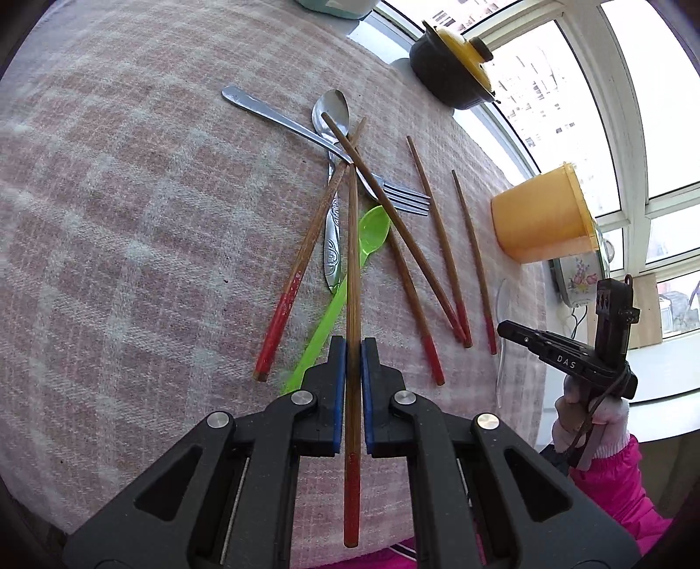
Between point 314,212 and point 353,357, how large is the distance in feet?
0.320

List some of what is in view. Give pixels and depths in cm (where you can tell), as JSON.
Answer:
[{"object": "fork", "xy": [393, 192]}, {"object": "red-tipped wooden chopstick", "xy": [352, 263], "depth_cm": 13.8}]

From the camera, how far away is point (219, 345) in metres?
0.121

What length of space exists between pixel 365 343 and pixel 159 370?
0.327ft

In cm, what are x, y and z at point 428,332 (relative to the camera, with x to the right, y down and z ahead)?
(6.1, 4.4, 20.5)

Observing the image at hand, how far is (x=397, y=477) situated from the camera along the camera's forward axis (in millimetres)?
164

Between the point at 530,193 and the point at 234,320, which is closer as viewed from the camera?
the point at 234,320

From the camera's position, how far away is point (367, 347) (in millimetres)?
108

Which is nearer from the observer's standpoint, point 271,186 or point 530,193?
point 271,186

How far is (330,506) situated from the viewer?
0.424 ft

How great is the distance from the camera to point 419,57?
30.5 cm

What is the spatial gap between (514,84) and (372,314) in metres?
2.843

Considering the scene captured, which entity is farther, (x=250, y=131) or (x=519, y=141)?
(x=519, y=141)

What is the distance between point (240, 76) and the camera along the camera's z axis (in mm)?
152

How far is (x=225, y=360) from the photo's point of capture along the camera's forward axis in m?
0.120

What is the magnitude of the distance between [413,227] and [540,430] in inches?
20.13

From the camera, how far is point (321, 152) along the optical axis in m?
0.183

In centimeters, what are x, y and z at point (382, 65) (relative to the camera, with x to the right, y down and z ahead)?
(4.1, -27.5, 27.1)
